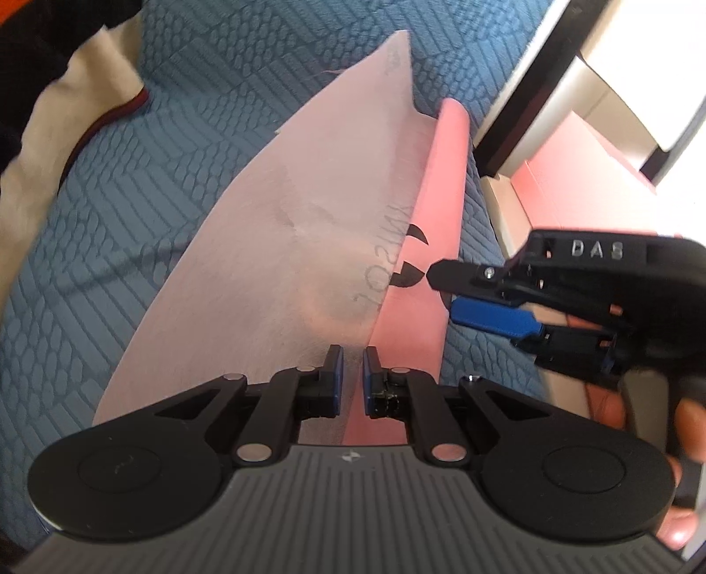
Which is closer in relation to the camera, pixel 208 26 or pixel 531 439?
pixel 531 439

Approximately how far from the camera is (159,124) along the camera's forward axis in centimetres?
22.9

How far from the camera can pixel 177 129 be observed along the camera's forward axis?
0.233 metres

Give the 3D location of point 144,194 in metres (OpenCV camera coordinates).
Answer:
(-0.145, -0.062, 0.197)

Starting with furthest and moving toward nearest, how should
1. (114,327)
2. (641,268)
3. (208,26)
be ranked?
(208,26), (114,327), (641,268)

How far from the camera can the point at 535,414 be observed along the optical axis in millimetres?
72

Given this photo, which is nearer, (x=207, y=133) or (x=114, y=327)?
(x=114, y=327)

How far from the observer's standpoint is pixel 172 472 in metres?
0.050

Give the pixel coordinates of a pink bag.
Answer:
(309, 247)

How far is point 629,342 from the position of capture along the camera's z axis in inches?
4.68

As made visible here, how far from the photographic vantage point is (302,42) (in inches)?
9.06

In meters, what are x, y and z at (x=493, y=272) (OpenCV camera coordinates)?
(0.065, -0.005, 0.147)

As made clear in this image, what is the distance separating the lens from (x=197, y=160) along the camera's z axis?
22.7 centimetres

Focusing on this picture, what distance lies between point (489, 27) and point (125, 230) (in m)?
0.338

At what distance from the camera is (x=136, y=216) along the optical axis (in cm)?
18.8

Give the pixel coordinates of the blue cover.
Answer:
[146, 212]

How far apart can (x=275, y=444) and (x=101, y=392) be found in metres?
0.137

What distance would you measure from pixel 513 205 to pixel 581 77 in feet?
1.710

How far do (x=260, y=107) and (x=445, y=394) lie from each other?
0.289 metres
